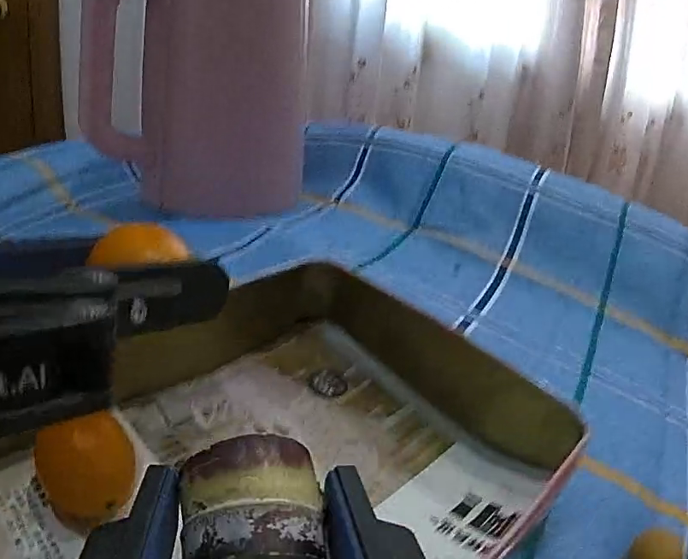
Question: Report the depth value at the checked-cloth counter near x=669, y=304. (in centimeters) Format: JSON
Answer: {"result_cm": 32.9}

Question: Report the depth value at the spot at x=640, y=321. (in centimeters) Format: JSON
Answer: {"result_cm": 33.0}

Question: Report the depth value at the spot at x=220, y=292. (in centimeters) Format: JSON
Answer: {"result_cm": 14.5}

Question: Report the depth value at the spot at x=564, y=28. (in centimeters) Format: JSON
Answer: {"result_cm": 117.9}

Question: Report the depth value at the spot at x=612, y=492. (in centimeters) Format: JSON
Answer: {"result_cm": 19.9}

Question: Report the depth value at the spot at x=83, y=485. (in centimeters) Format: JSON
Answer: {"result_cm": 14.0}

